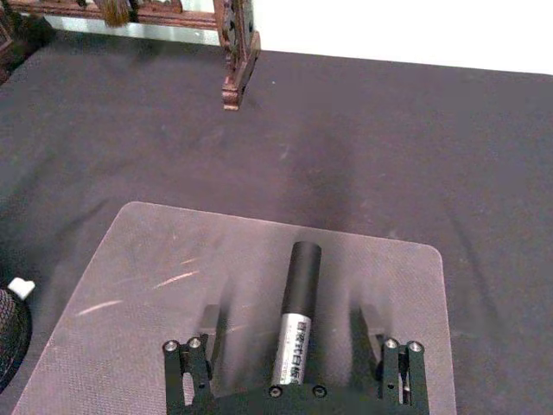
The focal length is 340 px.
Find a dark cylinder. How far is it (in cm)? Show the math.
Position in the image: (300, 293)
Edge pixels: (288, 276), (317, 281)
Size in the image = √((317 - 288)² + (281 - 276)²) = 29 px
True size ≈ 1.7 cm
Distance = focal length · true size / size in the image = 340 · 1.7 / 29 = 19.9 cm
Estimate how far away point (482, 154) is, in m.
0.269
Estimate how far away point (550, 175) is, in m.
0.256
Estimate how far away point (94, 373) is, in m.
0.189
